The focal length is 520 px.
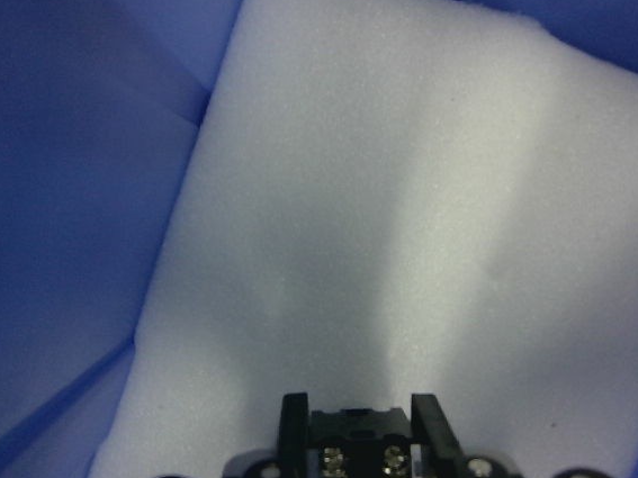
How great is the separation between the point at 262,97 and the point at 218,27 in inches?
0.97

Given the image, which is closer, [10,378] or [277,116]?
[10,378]

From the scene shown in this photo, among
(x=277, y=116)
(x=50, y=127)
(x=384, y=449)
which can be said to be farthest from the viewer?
(x=277, y=116)

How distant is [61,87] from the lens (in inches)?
3.13

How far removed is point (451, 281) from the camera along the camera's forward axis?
0.171m

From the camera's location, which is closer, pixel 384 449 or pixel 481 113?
pixel 384 449

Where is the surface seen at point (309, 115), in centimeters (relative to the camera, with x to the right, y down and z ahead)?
(-0.3, -3.9, 16.4)

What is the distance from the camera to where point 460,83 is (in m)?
0.165

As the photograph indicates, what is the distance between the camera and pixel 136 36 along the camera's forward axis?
0.100m

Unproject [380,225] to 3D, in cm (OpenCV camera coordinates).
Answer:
(2.0, -0.4, 16.9)

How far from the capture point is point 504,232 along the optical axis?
0.170m

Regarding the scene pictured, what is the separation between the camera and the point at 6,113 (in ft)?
0.224

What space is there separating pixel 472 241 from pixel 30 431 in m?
0.132

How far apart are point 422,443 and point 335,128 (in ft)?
0.313

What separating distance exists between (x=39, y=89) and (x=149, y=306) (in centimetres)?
10.4

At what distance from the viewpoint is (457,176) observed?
0.168m

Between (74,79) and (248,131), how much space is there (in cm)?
8.3

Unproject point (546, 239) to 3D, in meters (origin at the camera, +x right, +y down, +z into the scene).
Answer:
(0.074, 0.000, 0.170)

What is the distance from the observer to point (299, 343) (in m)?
0.171

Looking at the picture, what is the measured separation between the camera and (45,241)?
91 millimetres

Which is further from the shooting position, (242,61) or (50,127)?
(242,61)

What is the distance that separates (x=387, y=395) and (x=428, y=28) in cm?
11.9

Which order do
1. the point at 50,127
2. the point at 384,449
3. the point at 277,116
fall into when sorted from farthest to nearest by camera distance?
the point at 277,116
the point at 384,449
the point at 50,127
